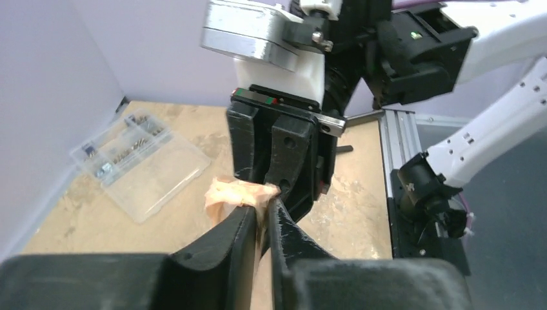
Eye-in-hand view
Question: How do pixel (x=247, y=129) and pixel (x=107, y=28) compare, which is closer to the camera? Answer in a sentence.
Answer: When pixel (x=247, y=129) and pixel (x=107, y=28) are compared by distance to the camera, the closer is pixel (x=247, y=129).

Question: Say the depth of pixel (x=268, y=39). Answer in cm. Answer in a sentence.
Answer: The distance between the lens and pixel (x=268, y=39) is 12.9 cm.

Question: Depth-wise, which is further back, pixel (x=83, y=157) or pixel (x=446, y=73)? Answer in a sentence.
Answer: Of pixel (x=83, y=157) and pixel (x=446, y=73), the more distant from the viewpoint is pixel (x=83, y=157).

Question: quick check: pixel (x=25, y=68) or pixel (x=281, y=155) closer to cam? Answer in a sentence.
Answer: When pixel (x=25, y=68) and pixel (x=281, y=155) are compared by distance to the camera, the closer is pixel (x=281, y=155).

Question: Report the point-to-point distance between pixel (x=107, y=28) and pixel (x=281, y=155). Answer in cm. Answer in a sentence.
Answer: From pixel (x=107, y=28) to pixel (x=281, y=155) it is 72.2 cm.

